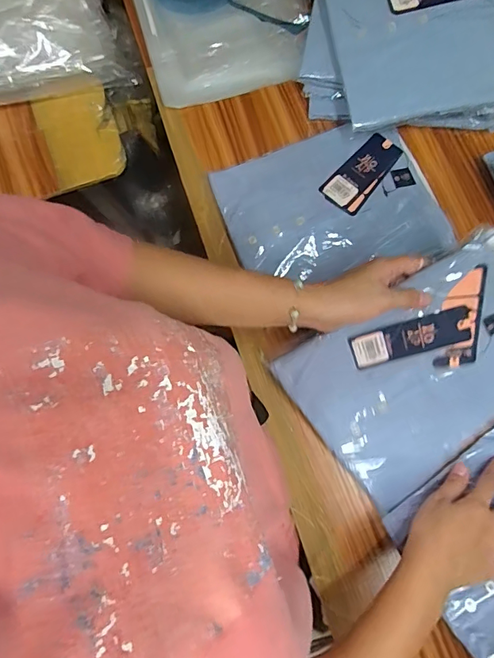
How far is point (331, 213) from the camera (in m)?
0.535
